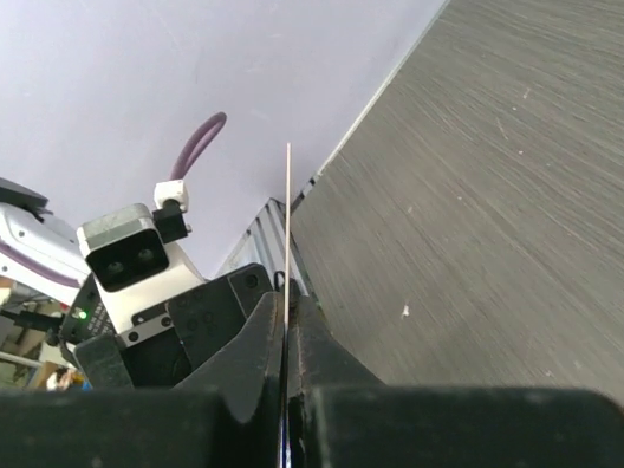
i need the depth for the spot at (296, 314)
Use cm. Around 11.9 centimetres.
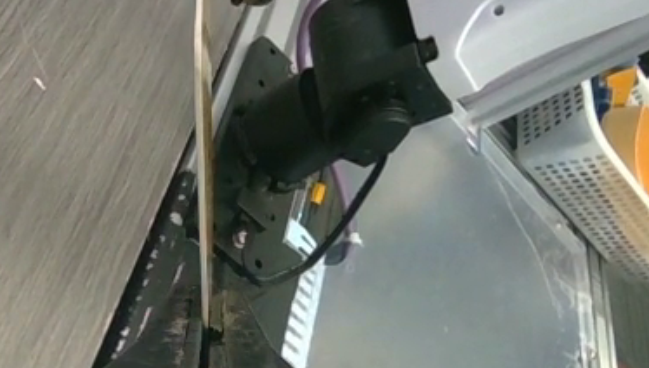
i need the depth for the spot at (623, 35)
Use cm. Around 74.7 centimetres.
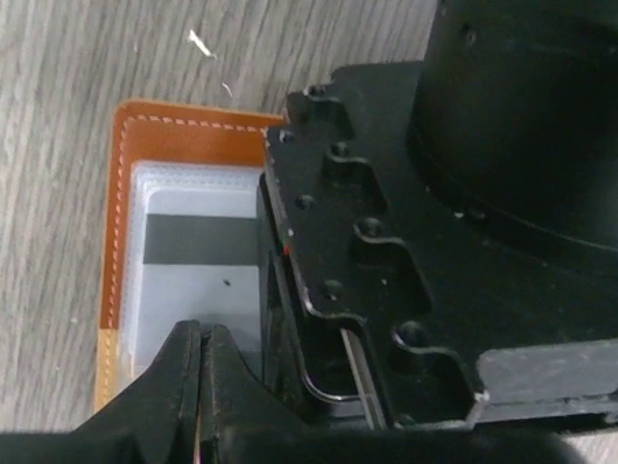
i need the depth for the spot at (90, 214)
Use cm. Around 13.8 centimetres.
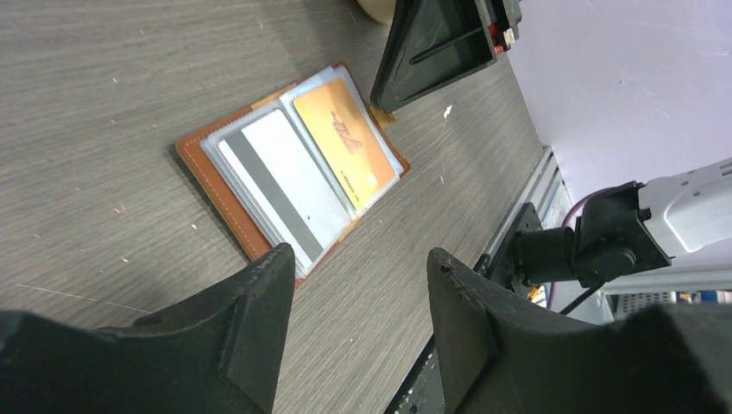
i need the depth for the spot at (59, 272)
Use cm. Around 14.7 centimetres.
